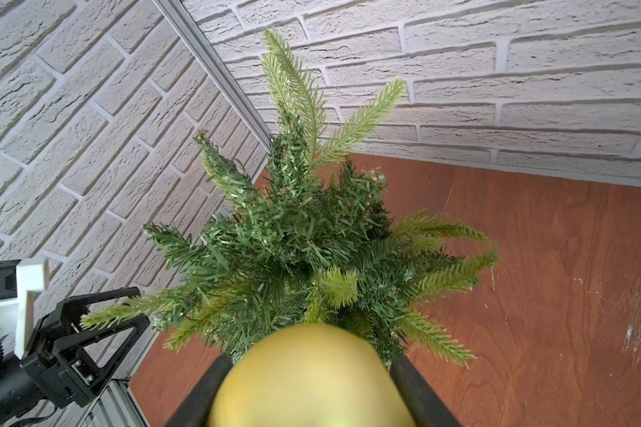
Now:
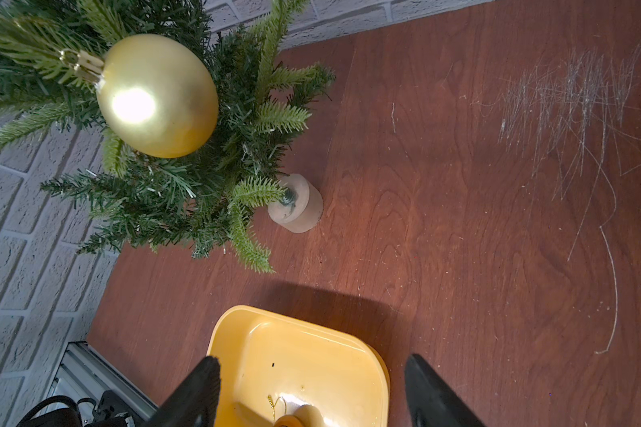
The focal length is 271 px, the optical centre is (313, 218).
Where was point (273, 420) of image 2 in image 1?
out of view
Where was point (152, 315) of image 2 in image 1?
hidden
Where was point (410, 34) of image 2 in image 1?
[517, 188]
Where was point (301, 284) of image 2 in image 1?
hidden
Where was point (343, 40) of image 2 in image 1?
[442, 168]
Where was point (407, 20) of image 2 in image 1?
[512, 168]
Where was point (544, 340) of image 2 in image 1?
out of view
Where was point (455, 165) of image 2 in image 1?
[566, 357]
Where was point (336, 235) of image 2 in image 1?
hidden
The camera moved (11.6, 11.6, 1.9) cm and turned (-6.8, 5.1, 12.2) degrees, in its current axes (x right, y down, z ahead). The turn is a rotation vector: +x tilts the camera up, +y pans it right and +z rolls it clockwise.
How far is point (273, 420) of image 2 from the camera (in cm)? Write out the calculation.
Match in image 1: out of view, so can't triangulate
Depth: about 36.4 cm
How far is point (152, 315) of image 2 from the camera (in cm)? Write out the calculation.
Match in image 1: hidden, so can't triangulate
Depth: about 54.7 cm
